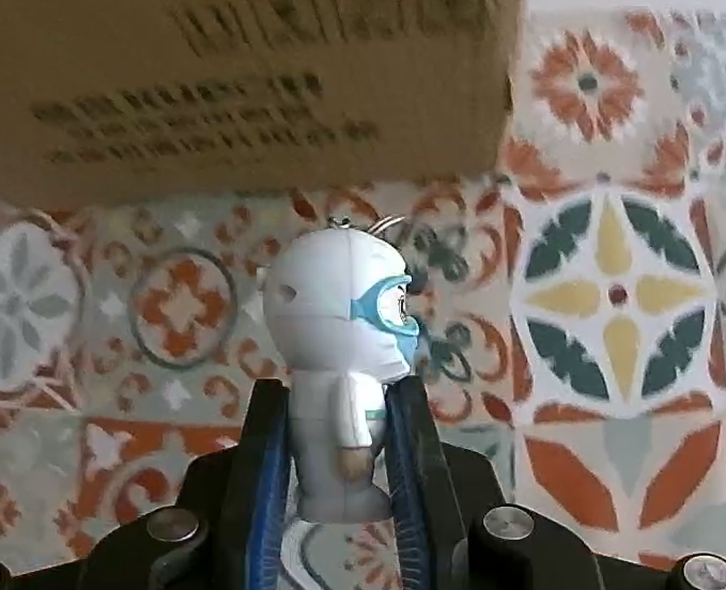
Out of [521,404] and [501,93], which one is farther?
[521,404]

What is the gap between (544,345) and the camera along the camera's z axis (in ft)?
0.848

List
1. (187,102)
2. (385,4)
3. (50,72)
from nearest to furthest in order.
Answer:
(385,4) < (50,72) < (187,102)

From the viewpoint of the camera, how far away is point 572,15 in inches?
11.54

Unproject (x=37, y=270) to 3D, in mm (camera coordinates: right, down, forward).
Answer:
(-159, -9, 296)

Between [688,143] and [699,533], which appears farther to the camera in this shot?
[688,143]

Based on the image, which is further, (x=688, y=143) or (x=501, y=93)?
(x=688, y=143)

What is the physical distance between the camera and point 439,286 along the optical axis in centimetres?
27.0

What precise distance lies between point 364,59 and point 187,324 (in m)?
0.148

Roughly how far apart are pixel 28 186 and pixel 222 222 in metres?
0.093

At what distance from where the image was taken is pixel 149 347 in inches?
10.99

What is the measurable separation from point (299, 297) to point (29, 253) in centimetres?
24.7

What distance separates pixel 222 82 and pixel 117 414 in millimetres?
157

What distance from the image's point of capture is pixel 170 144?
9.19 inches

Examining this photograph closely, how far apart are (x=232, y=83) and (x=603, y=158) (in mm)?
168

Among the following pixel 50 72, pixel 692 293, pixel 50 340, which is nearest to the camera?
pixel 50 72

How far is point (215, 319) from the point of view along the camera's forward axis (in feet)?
0.914

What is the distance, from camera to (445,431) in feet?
0.839

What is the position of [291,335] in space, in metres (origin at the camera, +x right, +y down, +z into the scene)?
(-0.012, 0.007, 0.109)

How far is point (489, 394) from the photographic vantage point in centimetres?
25.7

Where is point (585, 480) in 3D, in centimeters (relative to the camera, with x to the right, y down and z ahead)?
(8.8, 7.4, 24.4)

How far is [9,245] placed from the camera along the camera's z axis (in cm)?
30.2

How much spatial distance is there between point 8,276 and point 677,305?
0.313 metres
